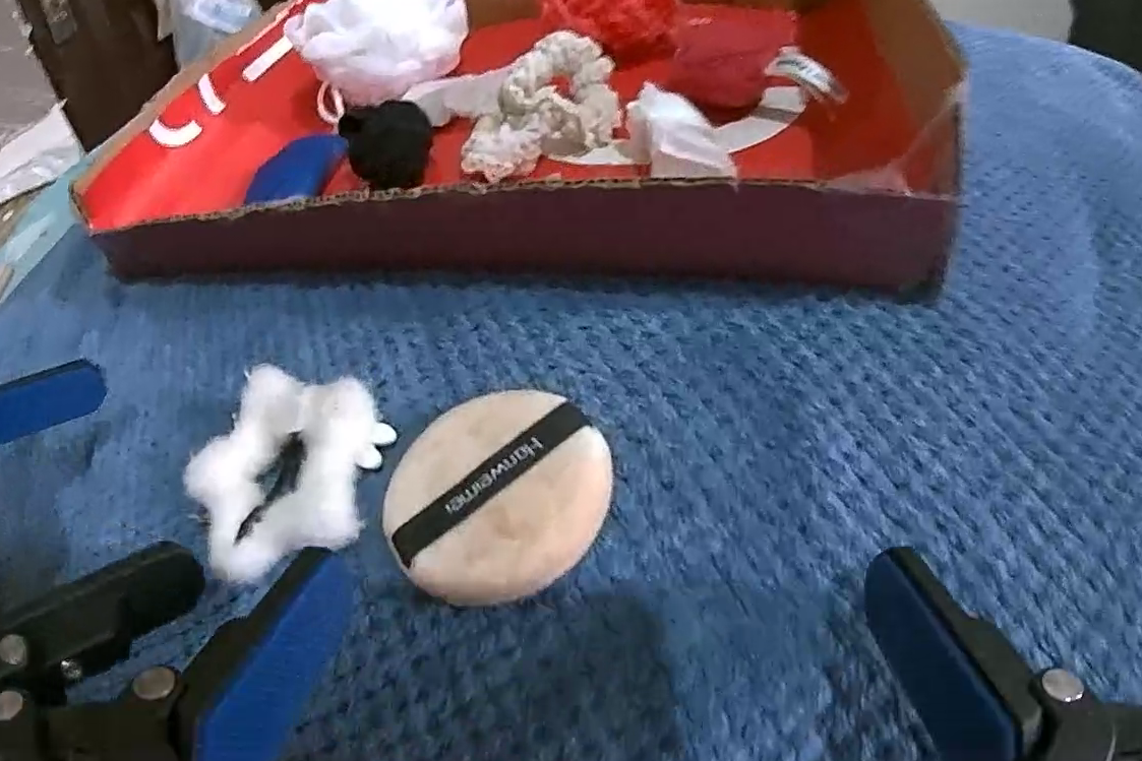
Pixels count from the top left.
Using a camera frame where z increases straight out from the lens, is the z value of the dark red knit toy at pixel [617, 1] larger than that of the round beige powder puff?
Answer: yes
Picture a shutter sliding up over the image from the bottom. Which gets covered first: the round beige powder puff or the dark red knit toy?
Answer: the round beige powder puff
Would the lens need a shorter focus distance for the round beige powder puff than for the dark red knit toy?
Answer: yes
